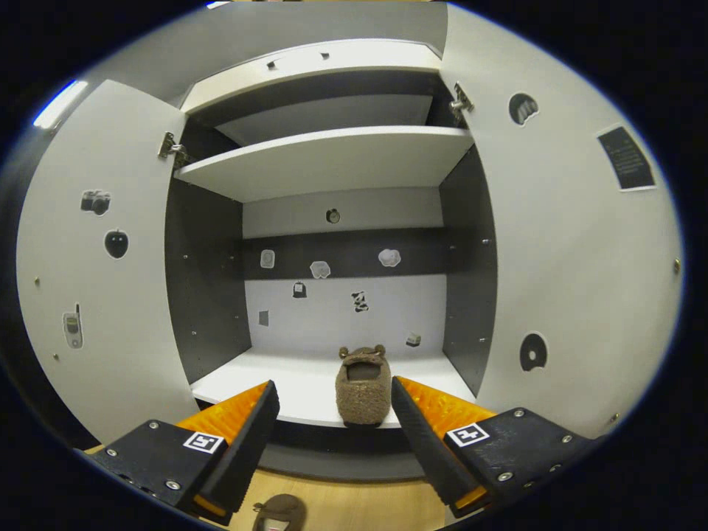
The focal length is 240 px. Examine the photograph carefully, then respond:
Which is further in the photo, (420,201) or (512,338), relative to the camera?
(420,201)

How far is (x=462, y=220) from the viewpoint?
400mm

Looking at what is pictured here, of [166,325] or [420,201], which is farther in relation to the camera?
[420,201]

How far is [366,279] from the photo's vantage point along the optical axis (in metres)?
0.552

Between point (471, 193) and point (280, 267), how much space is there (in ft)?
1.517

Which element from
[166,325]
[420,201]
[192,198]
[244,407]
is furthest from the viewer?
[420,201]

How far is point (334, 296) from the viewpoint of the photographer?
559mm

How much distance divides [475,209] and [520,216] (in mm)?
151

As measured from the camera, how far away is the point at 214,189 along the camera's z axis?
1.384ft

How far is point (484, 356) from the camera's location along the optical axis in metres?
0.294

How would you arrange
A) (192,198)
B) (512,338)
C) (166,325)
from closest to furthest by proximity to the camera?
(512,338) < (166,325) < (192,198)

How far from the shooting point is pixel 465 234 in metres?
0.391

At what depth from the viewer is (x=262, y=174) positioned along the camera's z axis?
391mm

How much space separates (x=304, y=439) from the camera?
1.266 ft

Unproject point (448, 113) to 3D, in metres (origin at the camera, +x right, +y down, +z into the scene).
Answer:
(0.171, -0.293, 0.294)

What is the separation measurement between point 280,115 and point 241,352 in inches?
26.10

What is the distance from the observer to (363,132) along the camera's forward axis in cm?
28.4

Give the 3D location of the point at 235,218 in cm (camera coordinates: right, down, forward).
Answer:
(-29.4, -13.7, 52.6)

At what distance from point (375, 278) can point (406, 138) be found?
1.171ft

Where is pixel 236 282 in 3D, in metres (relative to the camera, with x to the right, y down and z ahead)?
(-0.291, 0.046, 0.531)

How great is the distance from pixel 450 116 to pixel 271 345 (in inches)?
28.24

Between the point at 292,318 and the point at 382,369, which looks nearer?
the point at 382,369

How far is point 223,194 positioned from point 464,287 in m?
0.563
